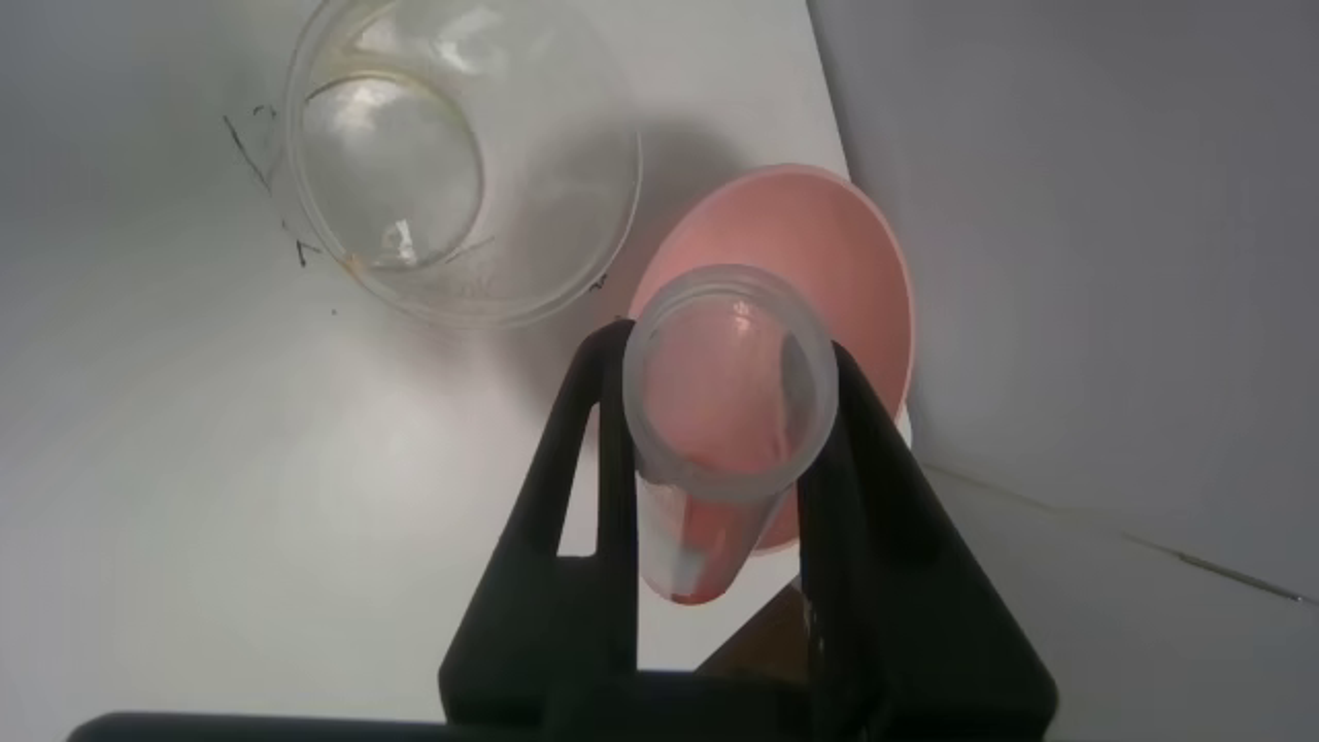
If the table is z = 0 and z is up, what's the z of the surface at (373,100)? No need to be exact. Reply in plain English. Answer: Its height is 0 cm.
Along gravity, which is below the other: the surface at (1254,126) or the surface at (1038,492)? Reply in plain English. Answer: It's the surface at (1038,492).
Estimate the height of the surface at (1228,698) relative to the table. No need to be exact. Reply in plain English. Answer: Its height is 16 cm.
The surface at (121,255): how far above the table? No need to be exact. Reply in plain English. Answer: It's 0 cm up.
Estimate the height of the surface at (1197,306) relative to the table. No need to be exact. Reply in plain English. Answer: It's 15 cm up.
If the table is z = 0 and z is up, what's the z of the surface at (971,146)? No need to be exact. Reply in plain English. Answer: Its height is 7 cm.
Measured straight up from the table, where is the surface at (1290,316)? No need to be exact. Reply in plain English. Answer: Its height is 18 cm.
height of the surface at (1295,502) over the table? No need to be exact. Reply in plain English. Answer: It's 18 cm up.
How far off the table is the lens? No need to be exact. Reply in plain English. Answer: It's 25 cm up.
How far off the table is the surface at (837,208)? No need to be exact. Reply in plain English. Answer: It's 6 cm up.
